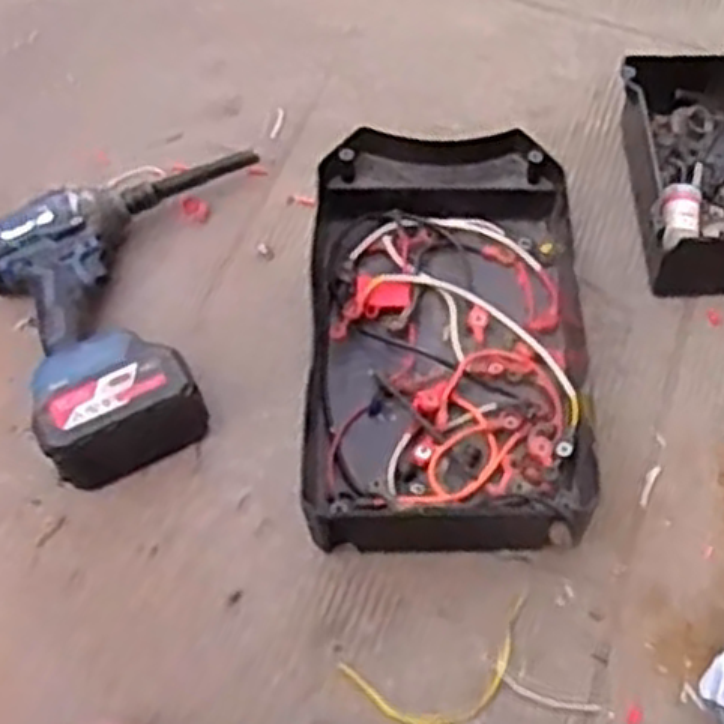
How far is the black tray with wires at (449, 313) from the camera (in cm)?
88.3
